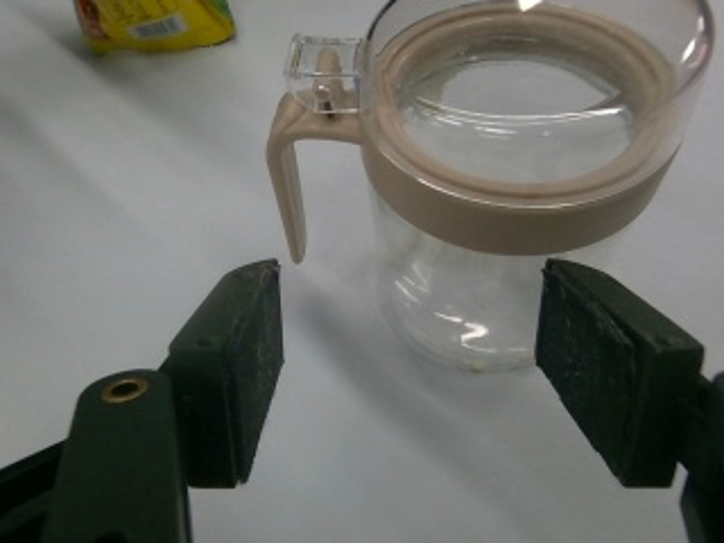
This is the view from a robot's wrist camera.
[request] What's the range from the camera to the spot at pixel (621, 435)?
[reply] 7.3 centimeters
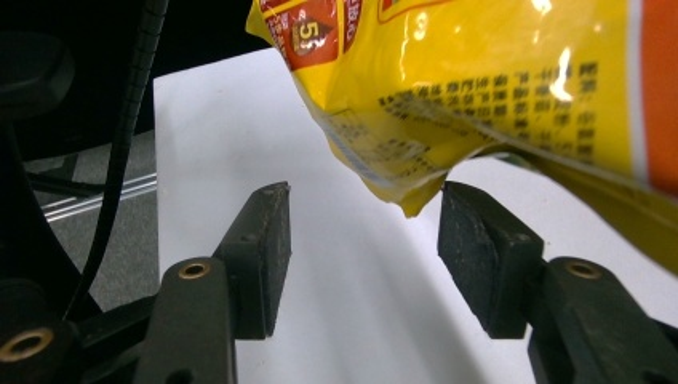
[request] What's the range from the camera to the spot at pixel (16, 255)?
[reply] 27.8 centimeters
